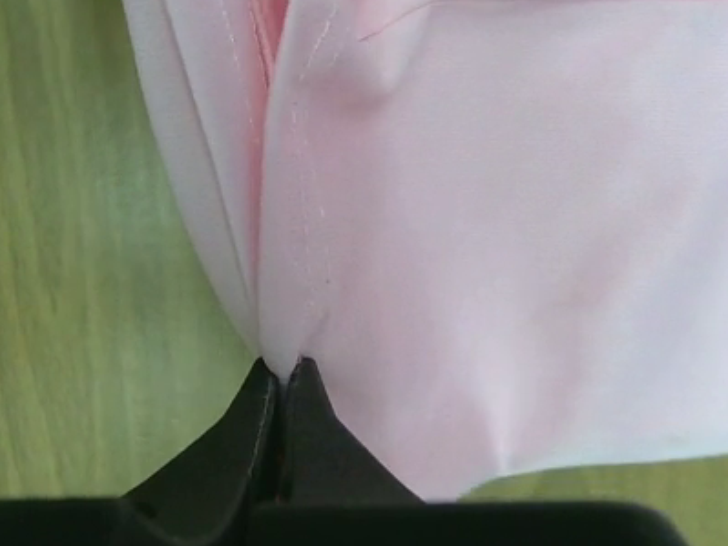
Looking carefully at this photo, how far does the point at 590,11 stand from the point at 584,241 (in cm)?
5.6

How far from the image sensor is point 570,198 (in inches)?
7.23

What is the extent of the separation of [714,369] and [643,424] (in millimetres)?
24

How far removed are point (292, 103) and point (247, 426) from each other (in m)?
0.084

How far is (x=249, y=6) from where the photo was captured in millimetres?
152

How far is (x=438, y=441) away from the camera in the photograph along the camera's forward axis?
201 millimetres

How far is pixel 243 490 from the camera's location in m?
0.081

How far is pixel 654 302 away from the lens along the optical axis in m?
0.192

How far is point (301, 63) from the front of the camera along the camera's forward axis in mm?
159

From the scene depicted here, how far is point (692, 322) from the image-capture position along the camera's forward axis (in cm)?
19.5

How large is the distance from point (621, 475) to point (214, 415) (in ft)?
0.394

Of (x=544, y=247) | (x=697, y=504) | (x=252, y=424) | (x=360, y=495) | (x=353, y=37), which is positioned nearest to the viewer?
(x=360, y=495)

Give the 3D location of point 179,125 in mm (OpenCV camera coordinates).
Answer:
(-39, -31, 150)

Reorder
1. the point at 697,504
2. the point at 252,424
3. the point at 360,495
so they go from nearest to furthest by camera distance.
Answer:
1. the point at 360,495
2. the point at 252,424
3. the point at 697,504

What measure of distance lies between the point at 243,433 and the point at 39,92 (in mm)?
121

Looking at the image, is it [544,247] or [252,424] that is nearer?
[252,424]

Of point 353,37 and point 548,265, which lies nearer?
point 353,37

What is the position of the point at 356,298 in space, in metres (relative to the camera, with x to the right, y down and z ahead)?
(-0.002, 0.007, 0.187)

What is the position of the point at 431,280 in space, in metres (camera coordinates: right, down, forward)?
(0.017, 0.002, 0.189)

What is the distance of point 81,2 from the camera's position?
0.558ft

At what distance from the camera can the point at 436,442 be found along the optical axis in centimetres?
20.1

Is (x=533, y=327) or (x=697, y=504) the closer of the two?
(x=533, y=327)
